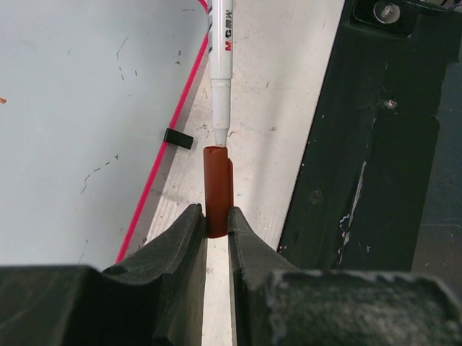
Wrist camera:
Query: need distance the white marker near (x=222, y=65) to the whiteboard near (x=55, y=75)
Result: 0.163 metres
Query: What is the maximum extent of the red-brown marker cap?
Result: 0.040 metres
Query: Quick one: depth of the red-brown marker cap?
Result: 0.137 metres
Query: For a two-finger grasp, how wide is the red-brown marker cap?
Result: 0.012 metres
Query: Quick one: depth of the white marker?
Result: 0.125 metres
